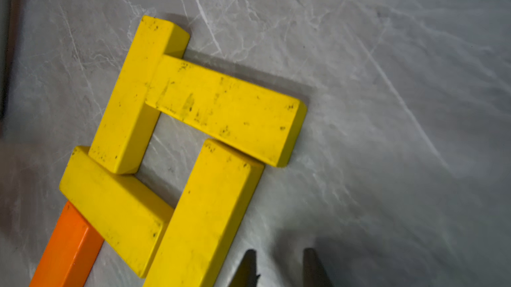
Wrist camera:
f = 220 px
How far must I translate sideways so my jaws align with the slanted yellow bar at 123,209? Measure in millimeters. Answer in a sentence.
Relative to the jaws, the side-to-side position of the slanted yellow bar at 123,209 is 88 mm to the left.
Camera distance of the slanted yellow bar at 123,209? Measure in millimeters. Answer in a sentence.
The distance from the camera to the slanted yellow bar at 123,209 comes out to 124 mm.
